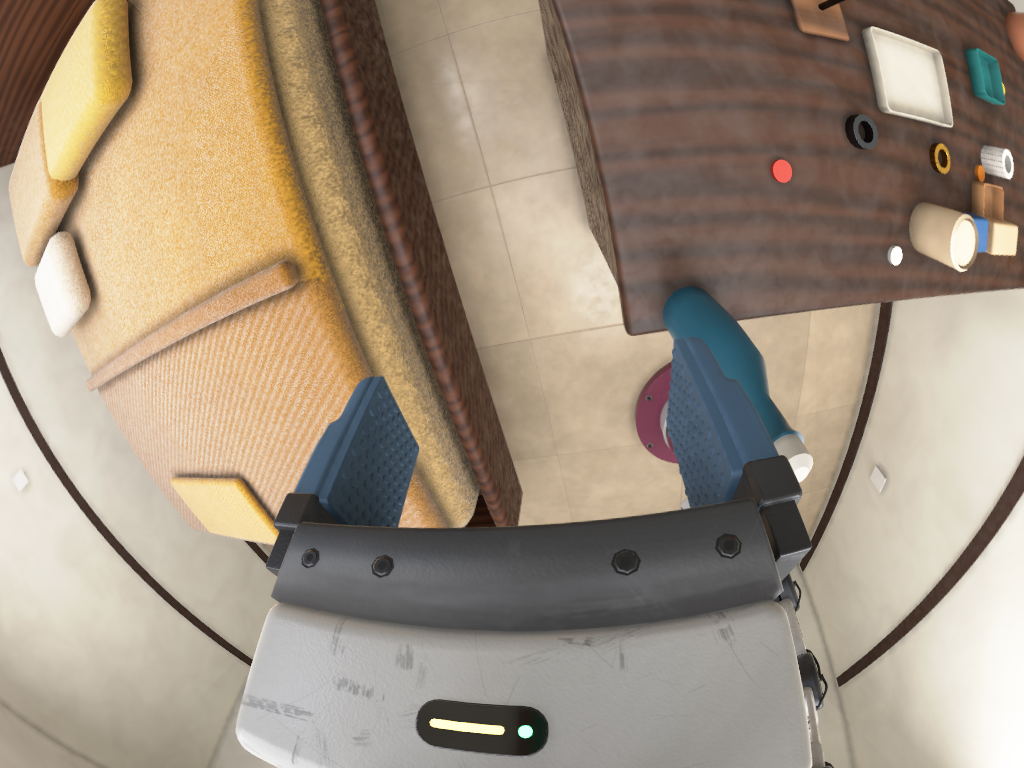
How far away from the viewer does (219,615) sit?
211.3 centimetres

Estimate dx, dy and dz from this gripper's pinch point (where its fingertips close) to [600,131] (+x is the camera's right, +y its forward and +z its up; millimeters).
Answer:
(96, 243, 298)

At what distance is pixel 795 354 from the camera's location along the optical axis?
1.360 m

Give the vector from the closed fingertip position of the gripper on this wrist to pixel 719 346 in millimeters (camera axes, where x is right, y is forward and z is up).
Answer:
(188, 196, 41)

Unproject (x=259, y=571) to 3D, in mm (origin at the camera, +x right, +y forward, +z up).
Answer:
(-2275, 2688, -1689)

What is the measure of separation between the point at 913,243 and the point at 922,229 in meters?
0.040

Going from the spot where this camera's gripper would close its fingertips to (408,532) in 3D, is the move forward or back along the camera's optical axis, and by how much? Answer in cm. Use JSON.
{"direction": "back", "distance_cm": 6.2}

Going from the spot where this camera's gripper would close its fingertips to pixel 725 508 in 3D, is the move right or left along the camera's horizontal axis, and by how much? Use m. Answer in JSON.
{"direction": "right", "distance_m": 0.031}

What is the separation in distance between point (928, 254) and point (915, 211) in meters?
0.068

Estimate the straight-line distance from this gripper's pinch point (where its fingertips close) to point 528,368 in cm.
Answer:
143.6

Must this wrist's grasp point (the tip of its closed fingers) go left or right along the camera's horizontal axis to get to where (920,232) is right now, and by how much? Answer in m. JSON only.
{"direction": "right", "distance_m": 0.600}

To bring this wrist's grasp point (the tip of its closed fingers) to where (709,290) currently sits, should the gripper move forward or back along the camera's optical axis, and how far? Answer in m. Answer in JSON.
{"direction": "forward", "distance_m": 0.322}

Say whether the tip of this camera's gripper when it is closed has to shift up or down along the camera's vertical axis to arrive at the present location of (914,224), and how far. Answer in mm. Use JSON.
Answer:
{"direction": "up", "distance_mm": 246}

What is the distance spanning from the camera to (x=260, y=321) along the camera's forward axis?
30.40 inches

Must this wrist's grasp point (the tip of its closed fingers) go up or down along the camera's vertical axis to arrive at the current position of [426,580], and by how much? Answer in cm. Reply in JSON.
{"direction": "down", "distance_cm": 2.8}

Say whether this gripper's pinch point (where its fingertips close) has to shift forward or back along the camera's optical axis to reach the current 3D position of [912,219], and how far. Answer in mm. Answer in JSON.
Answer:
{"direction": "forward", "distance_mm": 189}

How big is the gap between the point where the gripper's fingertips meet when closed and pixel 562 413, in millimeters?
1545

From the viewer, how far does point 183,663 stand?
1.596m

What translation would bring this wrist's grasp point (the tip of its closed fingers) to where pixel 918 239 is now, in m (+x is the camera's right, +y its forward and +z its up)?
(0.606, 0.189, 0.223)

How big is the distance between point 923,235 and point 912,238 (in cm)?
3.1
